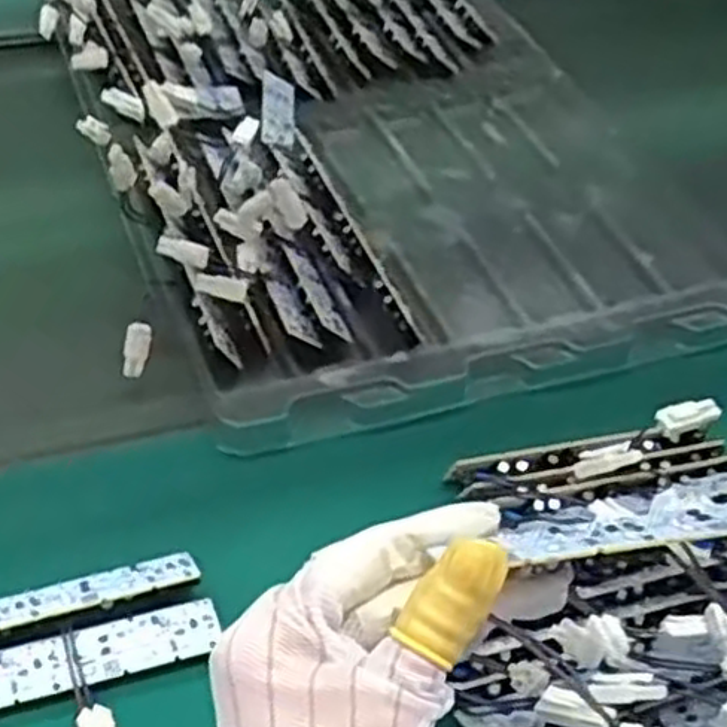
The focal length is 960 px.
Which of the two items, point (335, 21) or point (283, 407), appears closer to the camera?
point (283, 407)

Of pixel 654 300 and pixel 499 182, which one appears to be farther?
pixel 499 182

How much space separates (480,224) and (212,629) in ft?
1.04

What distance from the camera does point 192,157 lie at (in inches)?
23.72

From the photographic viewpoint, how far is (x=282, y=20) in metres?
0.71

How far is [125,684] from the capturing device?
14.35 inches

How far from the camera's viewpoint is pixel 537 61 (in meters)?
0.71

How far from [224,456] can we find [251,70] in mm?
341

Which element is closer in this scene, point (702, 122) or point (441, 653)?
point (441, 653)

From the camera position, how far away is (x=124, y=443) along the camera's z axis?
460 mm

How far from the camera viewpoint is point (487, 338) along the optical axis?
1.681ft

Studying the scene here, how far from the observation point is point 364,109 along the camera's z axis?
26.75 inches

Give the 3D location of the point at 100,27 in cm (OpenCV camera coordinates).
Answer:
(-18.3, -23.2, 67.5)

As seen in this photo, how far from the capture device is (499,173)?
633 millimetres

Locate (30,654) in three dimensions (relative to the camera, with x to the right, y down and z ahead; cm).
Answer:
(-13.4, 11.7, 36.7)

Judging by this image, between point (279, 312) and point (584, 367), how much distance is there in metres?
0.16

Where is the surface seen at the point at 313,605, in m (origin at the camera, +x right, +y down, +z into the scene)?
(-0.014, 0.068, 0.267)

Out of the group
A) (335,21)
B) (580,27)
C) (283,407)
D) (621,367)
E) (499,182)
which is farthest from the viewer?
(580,27)

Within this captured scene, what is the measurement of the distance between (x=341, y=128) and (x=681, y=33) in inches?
16.15

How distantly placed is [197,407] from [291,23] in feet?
1.18

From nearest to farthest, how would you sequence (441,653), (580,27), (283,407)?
1. (441,653)
2. (283,407)
3. (580,27)

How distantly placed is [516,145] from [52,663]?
452 mm

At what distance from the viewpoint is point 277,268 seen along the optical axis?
535mm
